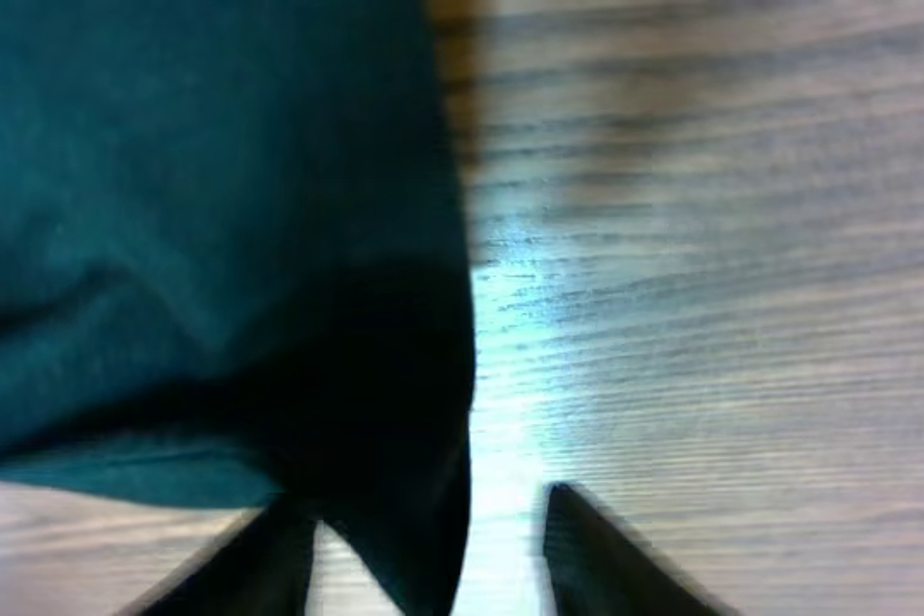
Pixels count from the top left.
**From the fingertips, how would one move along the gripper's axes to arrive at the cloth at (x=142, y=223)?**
left 60 mm; up 39 mm; forward 41 mm

